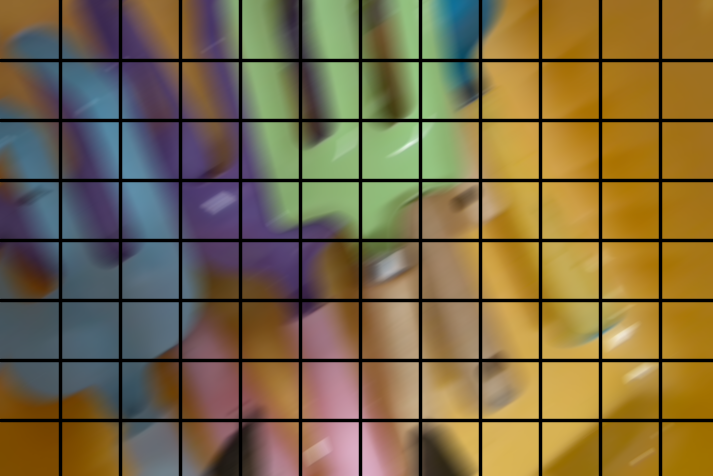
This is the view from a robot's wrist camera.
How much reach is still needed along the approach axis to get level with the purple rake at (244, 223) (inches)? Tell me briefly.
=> Around 2.5 inches forward.
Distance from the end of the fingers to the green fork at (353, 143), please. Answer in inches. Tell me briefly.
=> roughly 3.4 inches
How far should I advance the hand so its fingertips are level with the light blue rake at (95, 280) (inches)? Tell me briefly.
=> About 1.7 inches along the axis.
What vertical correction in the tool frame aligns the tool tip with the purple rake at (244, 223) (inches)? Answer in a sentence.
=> Move 1.0 inches up.
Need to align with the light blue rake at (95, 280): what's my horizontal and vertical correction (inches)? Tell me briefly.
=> 2.9 inches to the left and 0.7 inches up.
